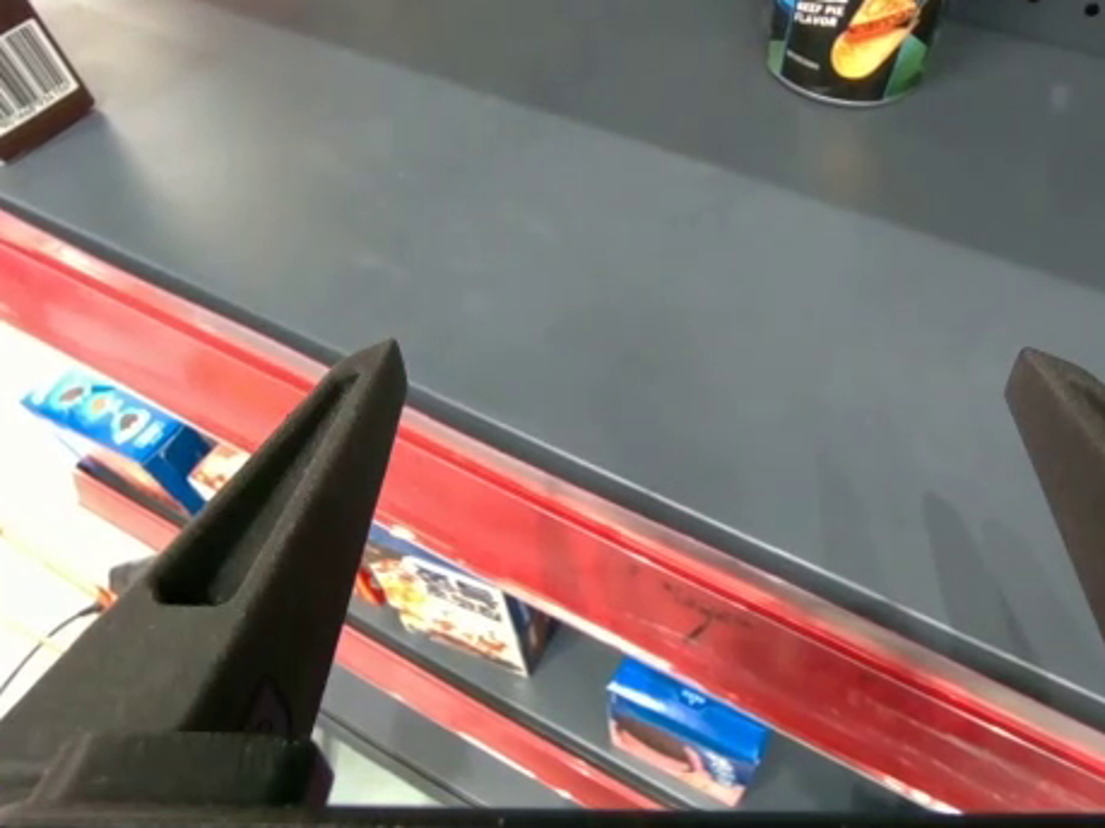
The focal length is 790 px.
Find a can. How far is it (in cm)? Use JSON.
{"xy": [855, 8], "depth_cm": 31.3}
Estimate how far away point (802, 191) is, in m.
0.31
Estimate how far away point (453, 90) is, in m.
0.34
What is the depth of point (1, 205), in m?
0.29
